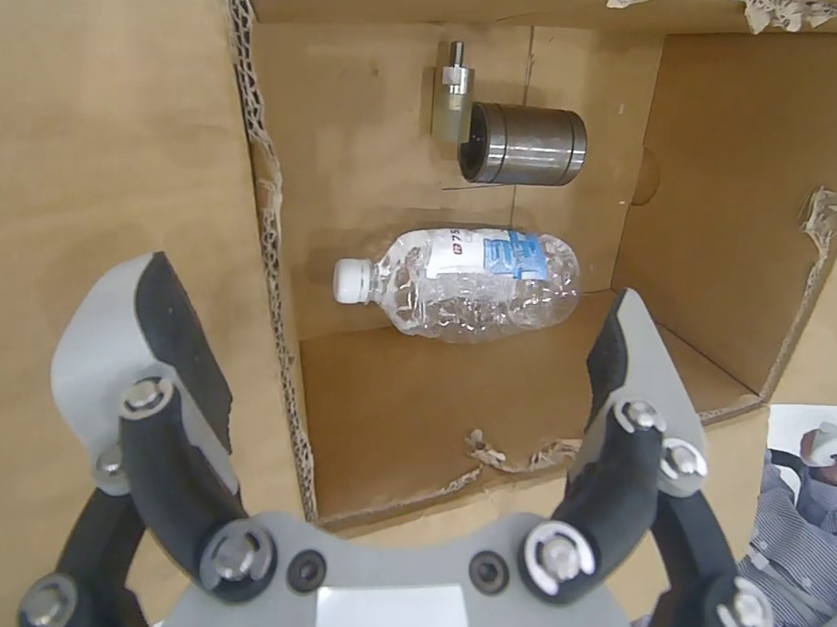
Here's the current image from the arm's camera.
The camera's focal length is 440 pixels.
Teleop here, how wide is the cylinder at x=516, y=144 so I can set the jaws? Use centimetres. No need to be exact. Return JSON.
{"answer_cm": 5}

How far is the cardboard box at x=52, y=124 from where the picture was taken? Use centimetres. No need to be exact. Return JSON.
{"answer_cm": 10}

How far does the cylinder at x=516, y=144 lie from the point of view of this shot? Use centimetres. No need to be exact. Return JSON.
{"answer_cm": 27}

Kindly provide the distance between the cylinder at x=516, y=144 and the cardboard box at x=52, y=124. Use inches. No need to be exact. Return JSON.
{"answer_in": 9}

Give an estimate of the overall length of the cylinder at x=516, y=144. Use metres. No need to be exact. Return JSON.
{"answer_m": 0.08}

